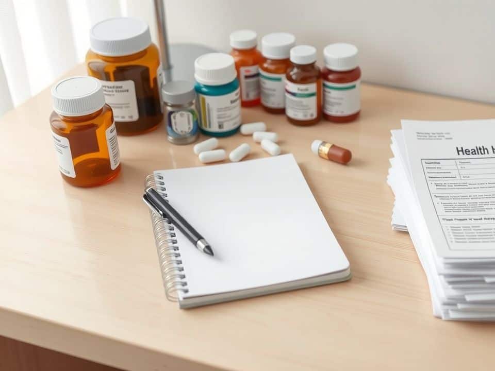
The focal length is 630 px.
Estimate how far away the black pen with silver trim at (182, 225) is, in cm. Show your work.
Opposite edges: (144, 192), (214, 253)
Physical span ≈ 10.6 cm
Span in pixels = √((214 - 144)² + (253 - 192)²) = 93 px
Depth = focal length × physical span / span in pixels = 630 × 10.6 / 93 = 71.8 cm
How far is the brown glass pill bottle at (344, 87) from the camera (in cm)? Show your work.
Opposite edges: (341, 42), (341, 122)
Physical span ≈ 11.7 cm
Span in pixels = 122 - 42 = 80 px
Depth = focal length × physical span / span in pixels = 630 × 11.7 / 80 = 92.1 cm
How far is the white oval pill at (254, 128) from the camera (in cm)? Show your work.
Opposite edges: (239, 130), (266, 127)
Physical span ≈ 4.0 cm
Span in pixels = √((266 - 239)² + (130 - 127)²) = 27 px
Depth = focal length × physical span / span in pixels = 630 × 4.0 / 27 = 93.3 cm
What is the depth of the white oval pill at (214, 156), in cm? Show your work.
Opposite edges: (198, 158), (226, 154)
Physical span ≈ 3.9 cm
Span in pixels = √((226 - 198)² + (158 - 154)²) = 28 px
Depth = focal length × physical span / span in pixels = 630 × 3.9 / 28 = 87.8 cm
